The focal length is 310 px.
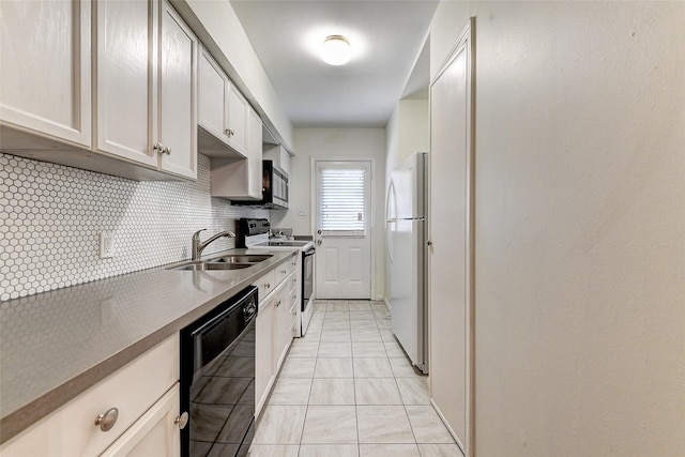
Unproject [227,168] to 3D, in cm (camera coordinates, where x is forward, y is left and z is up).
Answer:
(252, 92, 48)

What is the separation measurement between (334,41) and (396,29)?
1.58 ft

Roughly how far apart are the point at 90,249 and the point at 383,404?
1.83m

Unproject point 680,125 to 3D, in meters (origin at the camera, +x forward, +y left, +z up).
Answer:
(0.58, -0.62, 0.19)

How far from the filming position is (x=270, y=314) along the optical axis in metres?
2.00

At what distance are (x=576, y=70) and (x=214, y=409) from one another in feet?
4.90

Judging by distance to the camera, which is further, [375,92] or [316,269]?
[316,269]

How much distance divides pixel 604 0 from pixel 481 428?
1558mm

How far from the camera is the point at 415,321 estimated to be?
250 centimetres

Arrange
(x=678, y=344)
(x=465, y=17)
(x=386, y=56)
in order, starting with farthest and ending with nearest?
(x=386, y=56) > (x=465, y=17) > (x=678, y=344)

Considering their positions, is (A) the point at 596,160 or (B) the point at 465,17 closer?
(A) the point at 596,160

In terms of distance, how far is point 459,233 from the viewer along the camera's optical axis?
1.61 m

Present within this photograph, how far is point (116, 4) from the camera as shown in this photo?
1.05 metres

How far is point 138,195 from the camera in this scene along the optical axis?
1.58 m

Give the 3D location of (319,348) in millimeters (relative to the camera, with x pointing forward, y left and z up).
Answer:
(2965, 217, -1130)

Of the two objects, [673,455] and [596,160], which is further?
[596,160]

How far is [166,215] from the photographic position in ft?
5.99

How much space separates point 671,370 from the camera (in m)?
0.60

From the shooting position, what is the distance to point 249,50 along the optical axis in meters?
2.54

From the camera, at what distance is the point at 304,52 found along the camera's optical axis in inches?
107

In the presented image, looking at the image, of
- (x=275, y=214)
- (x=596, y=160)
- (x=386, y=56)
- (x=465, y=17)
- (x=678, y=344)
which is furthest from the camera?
(x=275, y=214)

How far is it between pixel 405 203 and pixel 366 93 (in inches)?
61.4

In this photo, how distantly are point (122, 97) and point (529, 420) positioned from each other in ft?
5.75
